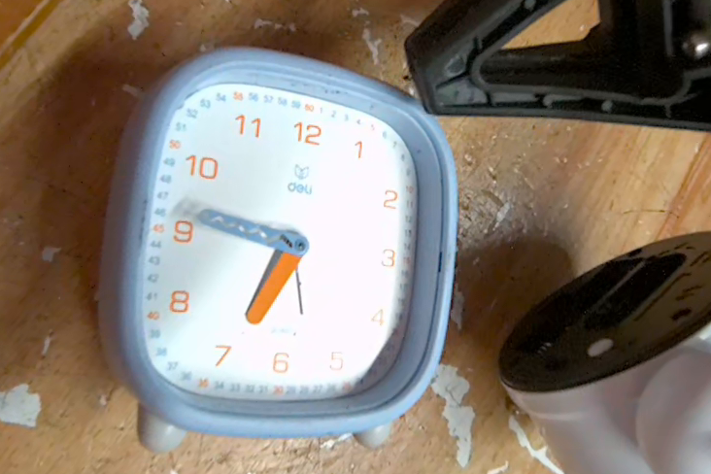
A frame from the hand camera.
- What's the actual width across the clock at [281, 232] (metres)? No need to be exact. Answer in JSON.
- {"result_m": 0.09}
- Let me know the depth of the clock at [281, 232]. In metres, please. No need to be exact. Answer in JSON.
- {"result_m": 0.16}
